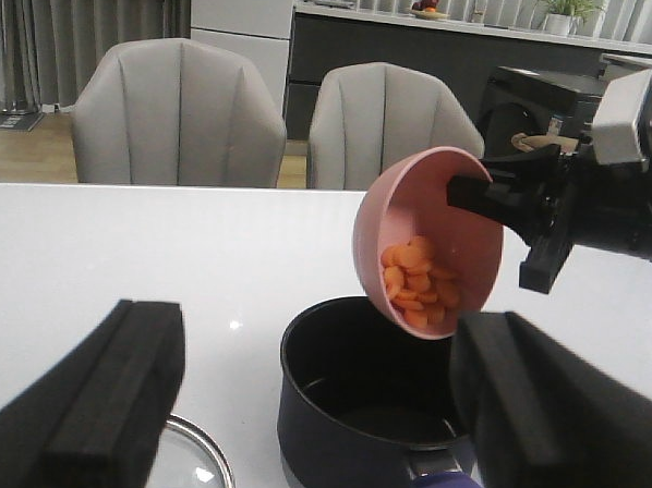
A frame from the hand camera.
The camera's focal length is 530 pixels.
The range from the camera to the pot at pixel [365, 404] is 48 centimeters.
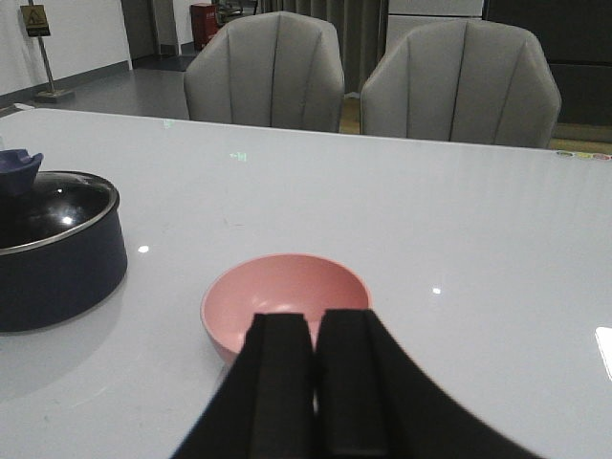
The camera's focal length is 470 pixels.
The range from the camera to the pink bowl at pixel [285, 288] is 43 centimeters.
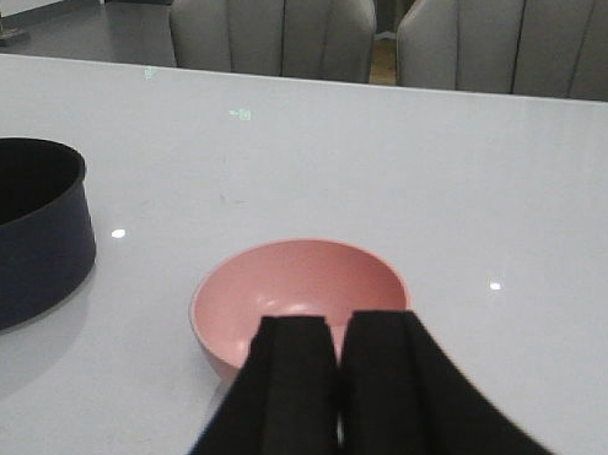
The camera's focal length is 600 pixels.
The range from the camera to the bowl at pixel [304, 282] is 43 centimeters.
